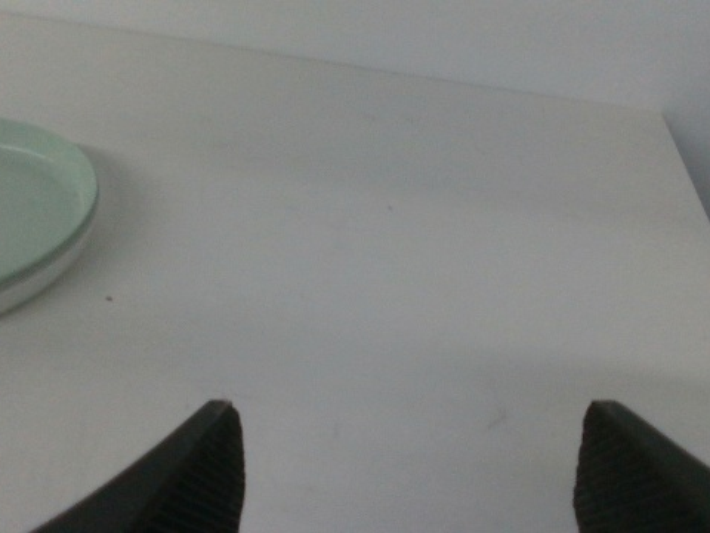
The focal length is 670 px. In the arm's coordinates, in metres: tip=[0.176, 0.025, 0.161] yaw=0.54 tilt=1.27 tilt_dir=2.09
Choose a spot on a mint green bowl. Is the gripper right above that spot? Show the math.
Mint green bowl: pixel (0, 178)
Where the gripper would land: below the image
Offset right in the image ~ -0.236 m
Offset up in the image ~ 0.292 m
Image right, in the arm's axes = (cos(yaw), sin(yaw)) = (cos(0.54), sin(0.54)) = (0.858, 0.514)
Image up, in the arm's axes = (-sin(yaw), cos(yaw)) = (-0.514, 0.858)
Move = offset right * image right + offset up * image up = -0.236 * (0.858, 0.514) + 0.292 * (-0.514, 0.858) = (-0.353, 0.129) m
Goal = tip + move = (0.176, 0.025) + (-0.353, 0.129) = (-0.177, 0.154) m
Distance to move = sqrt((-0.353)**2 + 0.129**2) = 0.376 m
Lined up (within 0.02 m)? 0.376 >= 0.02, so no
